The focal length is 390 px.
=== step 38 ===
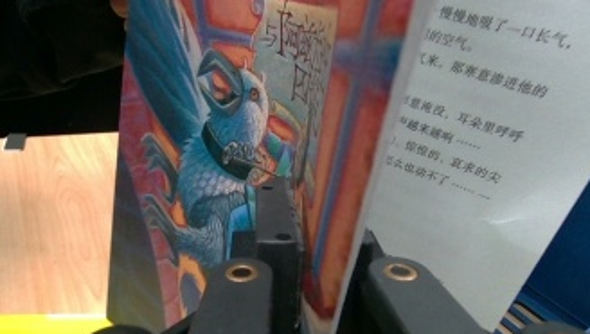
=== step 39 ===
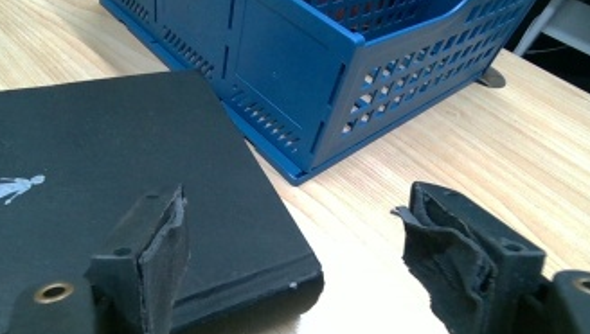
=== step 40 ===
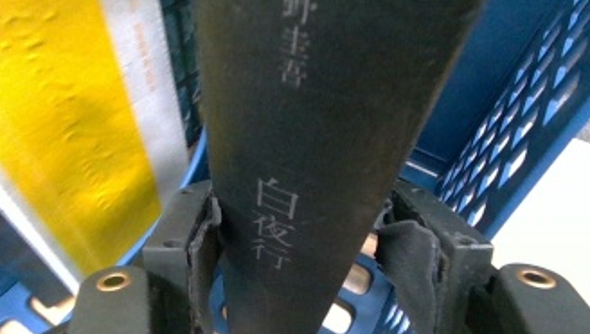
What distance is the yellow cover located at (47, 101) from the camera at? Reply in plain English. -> About 0.087 m.
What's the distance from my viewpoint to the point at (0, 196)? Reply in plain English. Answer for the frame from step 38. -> Maybe 0.373 m.
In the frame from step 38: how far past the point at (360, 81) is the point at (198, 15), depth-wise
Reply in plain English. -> Roughly 0.065 m farther from the camera.
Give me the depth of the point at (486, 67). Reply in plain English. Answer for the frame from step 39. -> Maybe 0.385 m.
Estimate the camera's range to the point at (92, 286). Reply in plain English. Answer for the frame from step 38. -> Roughly 0.300 m.
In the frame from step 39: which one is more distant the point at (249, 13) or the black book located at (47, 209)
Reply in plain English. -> It would be the point at (249, 13).
